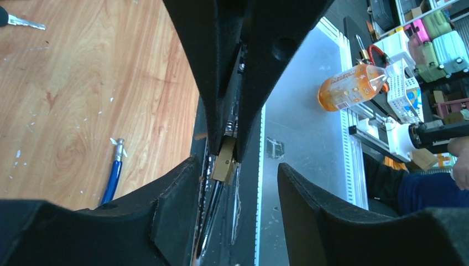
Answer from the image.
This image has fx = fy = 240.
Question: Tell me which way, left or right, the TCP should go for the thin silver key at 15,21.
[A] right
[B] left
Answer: [B]

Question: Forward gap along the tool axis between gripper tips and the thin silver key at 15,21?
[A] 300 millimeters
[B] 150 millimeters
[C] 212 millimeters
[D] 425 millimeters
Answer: [C]

